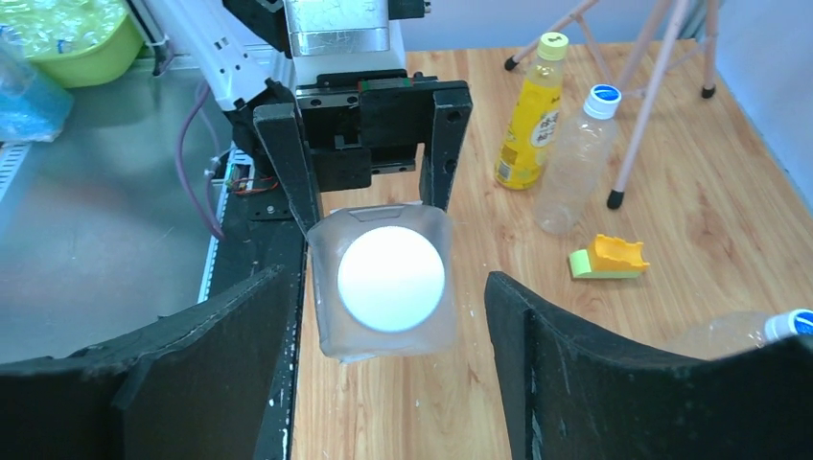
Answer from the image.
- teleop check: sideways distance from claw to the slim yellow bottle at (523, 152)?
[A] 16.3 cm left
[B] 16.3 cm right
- [B] 16.3 cm right
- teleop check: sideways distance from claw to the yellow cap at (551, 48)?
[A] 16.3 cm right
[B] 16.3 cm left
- [A] 16.3 cm right
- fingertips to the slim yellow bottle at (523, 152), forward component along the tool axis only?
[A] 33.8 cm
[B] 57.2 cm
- [A] 33.8 cm
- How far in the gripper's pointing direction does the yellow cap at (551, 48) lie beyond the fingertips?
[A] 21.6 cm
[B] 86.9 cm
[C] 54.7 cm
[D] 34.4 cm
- [D] 34.4 cm
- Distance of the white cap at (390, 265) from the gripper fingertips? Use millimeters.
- 6 mm
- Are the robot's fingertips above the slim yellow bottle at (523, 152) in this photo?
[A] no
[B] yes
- [A] no
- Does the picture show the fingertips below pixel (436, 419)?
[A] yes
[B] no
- [B] no
